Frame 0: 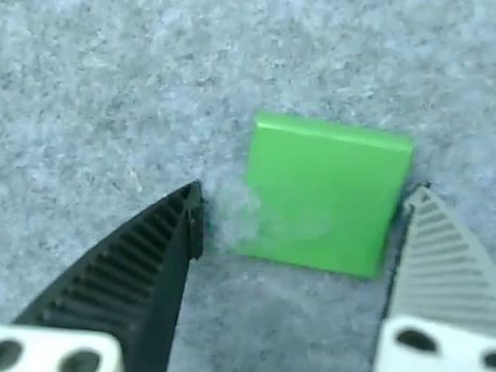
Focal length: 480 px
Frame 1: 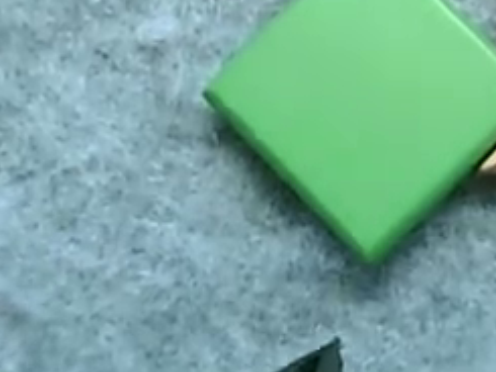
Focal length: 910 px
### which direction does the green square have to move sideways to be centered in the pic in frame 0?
left

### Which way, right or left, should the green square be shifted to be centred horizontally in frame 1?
left

